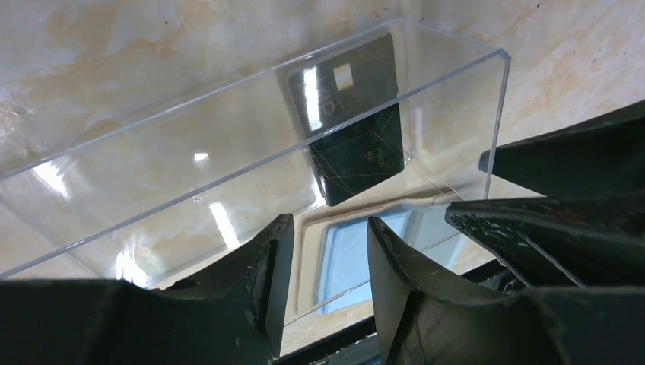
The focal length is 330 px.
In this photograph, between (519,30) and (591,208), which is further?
(519,30)

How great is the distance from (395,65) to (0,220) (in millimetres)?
192

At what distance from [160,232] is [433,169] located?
0.18 metres

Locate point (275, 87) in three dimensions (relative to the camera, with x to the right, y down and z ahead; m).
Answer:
(-0.024, -0.044, 0.152)

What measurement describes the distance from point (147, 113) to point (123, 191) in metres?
0.04

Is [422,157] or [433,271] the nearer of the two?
[433,271]

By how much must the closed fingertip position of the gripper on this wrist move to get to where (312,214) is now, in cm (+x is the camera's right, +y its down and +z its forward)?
(-1.0, 0.1, 6.1)

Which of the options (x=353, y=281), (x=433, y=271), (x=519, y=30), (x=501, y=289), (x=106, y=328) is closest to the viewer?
(x=106, y=328)

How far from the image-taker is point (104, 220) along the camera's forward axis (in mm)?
155

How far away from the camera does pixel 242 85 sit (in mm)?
145

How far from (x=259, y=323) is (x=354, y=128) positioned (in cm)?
11.7

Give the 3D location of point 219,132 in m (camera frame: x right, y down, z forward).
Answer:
(-0.051, -0.023, 0.153)

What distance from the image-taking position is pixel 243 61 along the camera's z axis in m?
0.14

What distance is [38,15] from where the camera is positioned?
0.346 feet

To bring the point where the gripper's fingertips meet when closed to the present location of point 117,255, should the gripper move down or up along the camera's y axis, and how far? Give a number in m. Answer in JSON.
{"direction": "down", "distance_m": 0.019}

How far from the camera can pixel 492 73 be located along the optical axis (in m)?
0.20

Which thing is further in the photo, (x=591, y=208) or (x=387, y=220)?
(x=387, y=220)

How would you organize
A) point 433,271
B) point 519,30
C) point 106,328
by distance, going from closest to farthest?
point 106,328, point 433,271, point 519,30

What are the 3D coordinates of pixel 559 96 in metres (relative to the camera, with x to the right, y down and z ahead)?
(0.175, -0.065, 0.246)

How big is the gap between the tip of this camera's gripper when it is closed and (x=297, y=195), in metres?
0.05

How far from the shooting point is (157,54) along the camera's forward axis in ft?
0.41

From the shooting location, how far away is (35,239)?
0.15 meters

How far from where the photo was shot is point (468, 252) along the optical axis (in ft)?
1.10

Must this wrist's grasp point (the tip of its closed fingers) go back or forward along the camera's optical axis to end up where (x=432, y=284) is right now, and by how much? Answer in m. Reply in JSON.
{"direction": "back", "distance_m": 0.075}

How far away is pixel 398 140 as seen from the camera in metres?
0.19

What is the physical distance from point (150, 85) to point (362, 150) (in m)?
0.11

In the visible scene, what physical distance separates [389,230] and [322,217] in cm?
9.7
